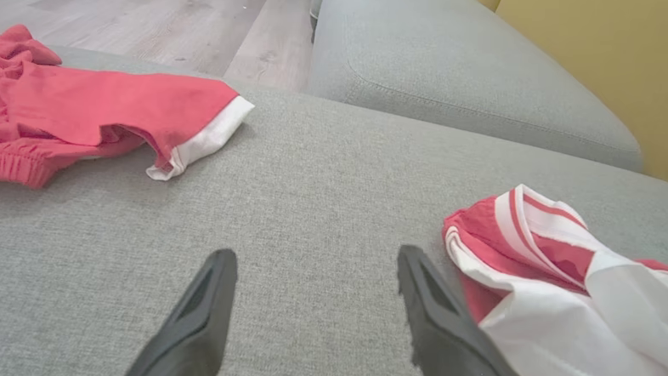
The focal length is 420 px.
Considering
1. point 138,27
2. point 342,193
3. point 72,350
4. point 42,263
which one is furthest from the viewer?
point 138,27

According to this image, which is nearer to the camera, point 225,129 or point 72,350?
point 72,350

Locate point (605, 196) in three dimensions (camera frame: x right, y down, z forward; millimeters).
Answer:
(253, 8, 394)

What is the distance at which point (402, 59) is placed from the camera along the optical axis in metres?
0.701

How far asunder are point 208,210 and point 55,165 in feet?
0.285

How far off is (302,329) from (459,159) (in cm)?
24.4

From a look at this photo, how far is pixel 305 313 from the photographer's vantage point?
0.661ft

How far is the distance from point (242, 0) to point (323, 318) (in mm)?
2241

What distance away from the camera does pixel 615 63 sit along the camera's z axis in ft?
3.017

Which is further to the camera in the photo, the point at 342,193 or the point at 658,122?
the point at 658,122

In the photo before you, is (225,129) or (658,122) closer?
(225,129)

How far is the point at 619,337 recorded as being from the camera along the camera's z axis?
0.532 feet

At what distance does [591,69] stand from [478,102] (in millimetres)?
497

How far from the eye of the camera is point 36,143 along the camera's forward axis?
0.217m

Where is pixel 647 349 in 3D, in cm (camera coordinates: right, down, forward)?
(12.1, 6.2, 15.7)

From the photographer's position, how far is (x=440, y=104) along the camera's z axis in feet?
2.163

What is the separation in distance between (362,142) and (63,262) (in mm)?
242

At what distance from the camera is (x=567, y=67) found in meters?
1.070

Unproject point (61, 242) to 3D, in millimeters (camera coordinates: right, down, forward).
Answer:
(-137, 27, 199)

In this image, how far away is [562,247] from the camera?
0.207m

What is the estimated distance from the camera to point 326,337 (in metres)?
0.194

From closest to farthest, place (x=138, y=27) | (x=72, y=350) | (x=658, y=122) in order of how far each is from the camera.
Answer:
(x=72, y=350)
(x=658, y=122)
(x=138, y=27)

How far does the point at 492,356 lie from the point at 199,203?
20.6cm
